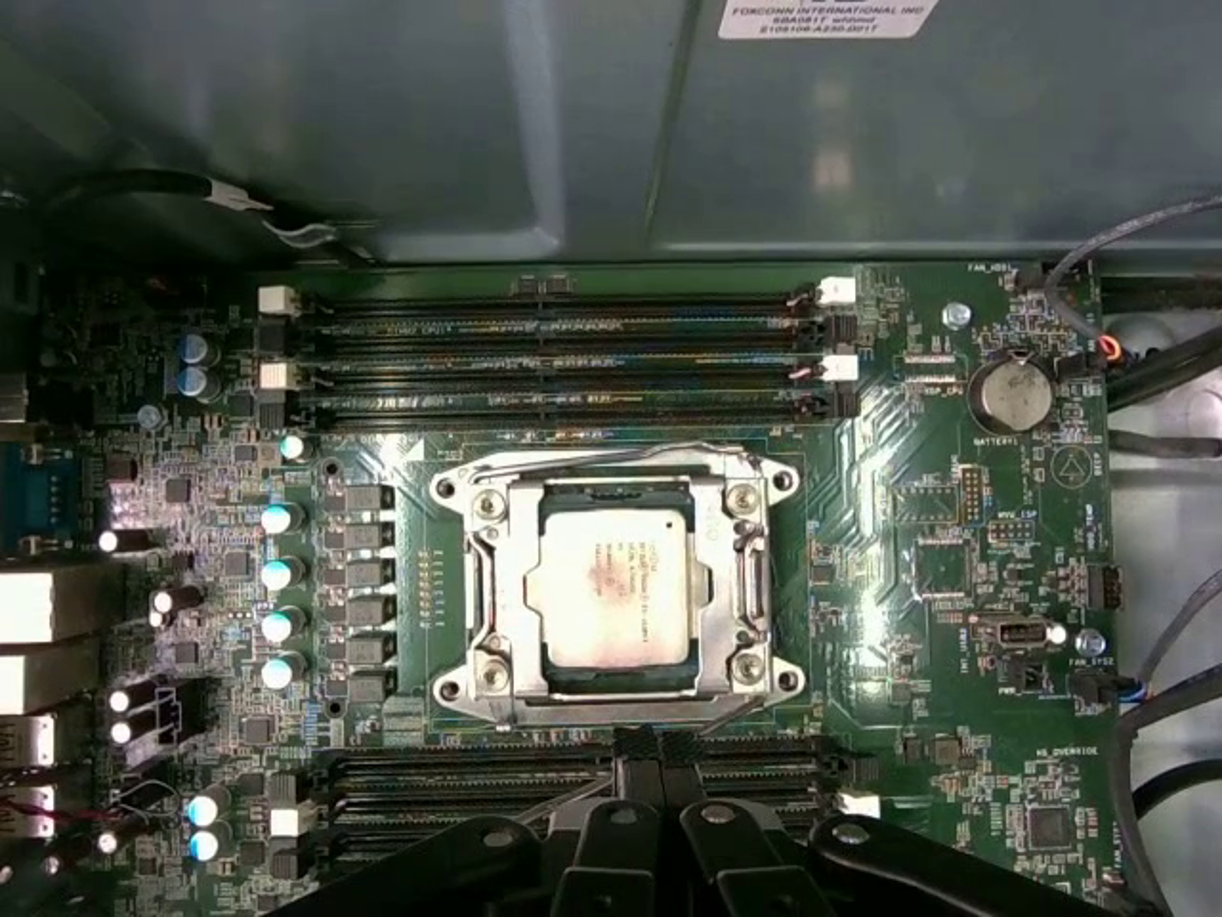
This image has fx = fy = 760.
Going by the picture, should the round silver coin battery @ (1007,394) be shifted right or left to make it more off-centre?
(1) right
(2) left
(1)
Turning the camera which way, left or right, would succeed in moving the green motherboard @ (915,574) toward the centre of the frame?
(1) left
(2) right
(2)
